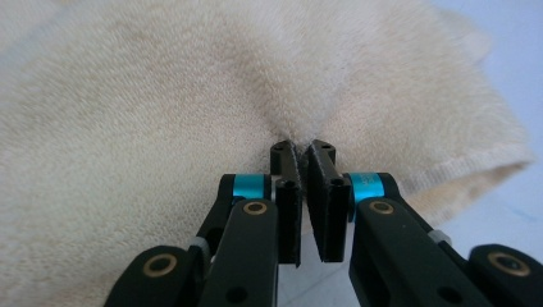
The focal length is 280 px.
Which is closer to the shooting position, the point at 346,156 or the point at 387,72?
the point at 346,156

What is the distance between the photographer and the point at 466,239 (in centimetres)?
11.5

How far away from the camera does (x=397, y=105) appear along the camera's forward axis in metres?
0.145

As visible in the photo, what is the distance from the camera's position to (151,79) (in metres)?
0.136

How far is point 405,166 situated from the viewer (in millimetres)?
127

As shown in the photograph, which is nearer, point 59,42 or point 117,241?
point 117,241

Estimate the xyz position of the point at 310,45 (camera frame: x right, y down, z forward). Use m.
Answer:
(0.021, -0.058, 0.148)

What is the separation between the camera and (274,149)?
0.378ft

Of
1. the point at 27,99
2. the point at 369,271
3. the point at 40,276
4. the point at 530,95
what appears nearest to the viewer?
the point at 369,271

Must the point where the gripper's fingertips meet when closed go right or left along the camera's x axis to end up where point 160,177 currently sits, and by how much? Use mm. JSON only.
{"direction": "left", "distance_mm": 57}

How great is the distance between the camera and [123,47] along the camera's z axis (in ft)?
0.448

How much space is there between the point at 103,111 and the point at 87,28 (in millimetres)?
47

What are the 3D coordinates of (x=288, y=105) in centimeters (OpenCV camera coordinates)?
(0.8, -2.2, 13.1)

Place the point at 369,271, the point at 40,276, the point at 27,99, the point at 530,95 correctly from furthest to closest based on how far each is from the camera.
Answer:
the point at 530,95 → the point at 27,99 → the point at 40,276 → the point at 369,271

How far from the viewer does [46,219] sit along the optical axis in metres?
0.103

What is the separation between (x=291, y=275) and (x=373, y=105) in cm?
9.4

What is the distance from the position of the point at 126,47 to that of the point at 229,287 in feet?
0.436

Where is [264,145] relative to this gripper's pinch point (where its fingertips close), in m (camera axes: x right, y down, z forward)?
(-0.012, -0.010, 0.023)

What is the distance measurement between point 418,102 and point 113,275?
6.24 inches

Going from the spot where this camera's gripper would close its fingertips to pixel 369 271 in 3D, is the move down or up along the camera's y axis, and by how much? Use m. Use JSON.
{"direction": "down", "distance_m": 0.022}

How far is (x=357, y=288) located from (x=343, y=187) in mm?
27

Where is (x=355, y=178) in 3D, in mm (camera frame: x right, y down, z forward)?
(26, 8, 85)

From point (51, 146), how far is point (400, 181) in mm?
154

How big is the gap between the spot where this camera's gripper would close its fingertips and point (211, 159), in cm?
4.0

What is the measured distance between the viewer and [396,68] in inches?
6.16

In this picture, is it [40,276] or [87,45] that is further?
[87,45]

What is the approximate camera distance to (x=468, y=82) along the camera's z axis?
0.148 meters
